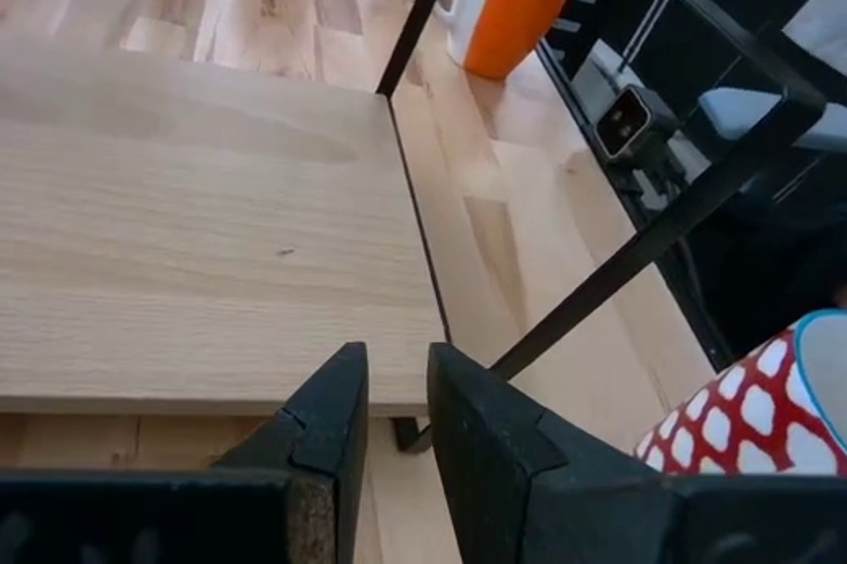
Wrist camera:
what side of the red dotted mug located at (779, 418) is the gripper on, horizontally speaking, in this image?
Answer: Left
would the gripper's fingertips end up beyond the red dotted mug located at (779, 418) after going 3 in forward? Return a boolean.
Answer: True
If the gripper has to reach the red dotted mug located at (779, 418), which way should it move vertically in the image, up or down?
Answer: Down
